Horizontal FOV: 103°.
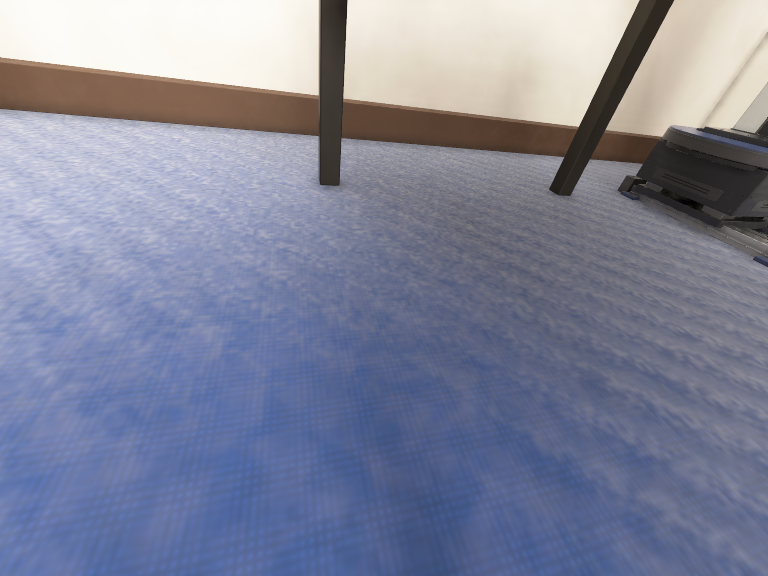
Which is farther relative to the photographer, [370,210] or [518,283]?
[370,210]

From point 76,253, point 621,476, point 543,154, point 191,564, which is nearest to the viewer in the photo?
point 191,564

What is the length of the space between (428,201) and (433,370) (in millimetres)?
571

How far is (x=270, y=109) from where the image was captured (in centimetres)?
113.5

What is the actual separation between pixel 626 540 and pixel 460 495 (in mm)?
152

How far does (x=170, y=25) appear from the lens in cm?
104.2

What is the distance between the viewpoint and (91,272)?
0.452 m

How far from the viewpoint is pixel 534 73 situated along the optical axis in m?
1.411

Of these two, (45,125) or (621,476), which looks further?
(45,125)

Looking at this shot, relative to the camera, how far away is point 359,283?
517 mm

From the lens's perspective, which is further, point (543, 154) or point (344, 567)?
point (543, 154)

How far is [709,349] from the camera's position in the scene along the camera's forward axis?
1.657ft

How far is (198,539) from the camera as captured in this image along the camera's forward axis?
0.781 feet

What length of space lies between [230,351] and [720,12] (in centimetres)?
248.0

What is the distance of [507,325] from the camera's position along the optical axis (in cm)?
48.4

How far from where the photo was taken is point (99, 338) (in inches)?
14.42

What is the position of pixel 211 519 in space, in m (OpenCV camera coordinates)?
(-0.141, 0.189, 0.249)

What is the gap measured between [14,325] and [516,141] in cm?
168.8

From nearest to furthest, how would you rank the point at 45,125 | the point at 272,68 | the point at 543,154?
the point at 45,125 < the point at 272,68 < the point at 543,154

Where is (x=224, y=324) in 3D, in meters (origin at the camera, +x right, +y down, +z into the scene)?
(-0.214, 0.049, 0.409)

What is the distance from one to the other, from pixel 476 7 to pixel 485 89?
0.297 meters

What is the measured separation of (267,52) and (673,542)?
1.581 m

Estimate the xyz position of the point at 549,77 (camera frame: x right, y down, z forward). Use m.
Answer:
(0.781, -0.994, 1.437)
